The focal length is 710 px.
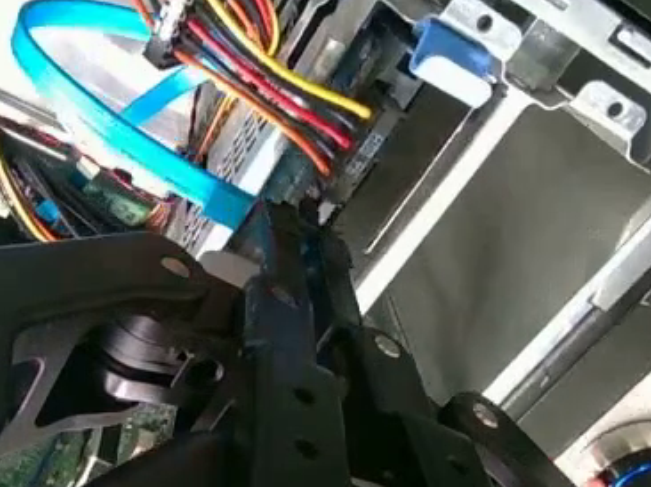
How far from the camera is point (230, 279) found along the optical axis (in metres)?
0.12

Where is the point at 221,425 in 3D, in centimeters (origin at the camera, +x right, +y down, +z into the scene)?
(-1.4, 2.4, 9.0)

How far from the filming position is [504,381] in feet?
0.60

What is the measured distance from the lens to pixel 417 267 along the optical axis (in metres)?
0.29

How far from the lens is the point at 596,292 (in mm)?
171

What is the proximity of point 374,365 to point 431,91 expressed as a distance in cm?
6.7

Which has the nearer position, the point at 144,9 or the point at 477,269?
the point at 144,9

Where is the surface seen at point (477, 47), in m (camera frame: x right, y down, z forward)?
(0.030, -0.039, 0.150)

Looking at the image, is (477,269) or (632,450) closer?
(477,269)

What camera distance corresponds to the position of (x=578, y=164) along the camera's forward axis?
0.735 ft

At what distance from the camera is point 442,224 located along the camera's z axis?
0.29m

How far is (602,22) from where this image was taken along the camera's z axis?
0.14 metres

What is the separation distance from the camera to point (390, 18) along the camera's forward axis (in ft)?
0.52

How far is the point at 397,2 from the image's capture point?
5.91 inches

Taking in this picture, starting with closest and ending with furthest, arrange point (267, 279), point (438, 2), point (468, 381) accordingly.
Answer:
point (267, 279), point (438, 2), point (468, 381)

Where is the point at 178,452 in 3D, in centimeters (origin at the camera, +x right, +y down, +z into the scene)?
(-1.7, 2.4, 8.0)

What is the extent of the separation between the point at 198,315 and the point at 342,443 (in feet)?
0.12

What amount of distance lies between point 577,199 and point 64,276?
165 millimetres

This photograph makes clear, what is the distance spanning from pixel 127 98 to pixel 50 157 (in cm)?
6.1

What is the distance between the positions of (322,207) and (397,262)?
0.97 inches

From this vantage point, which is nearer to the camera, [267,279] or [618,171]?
[267,279]

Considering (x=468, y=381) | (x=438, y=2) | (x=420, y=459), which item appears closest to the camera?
(x=420, y=459)

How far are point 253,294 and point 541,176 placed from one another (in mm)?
154
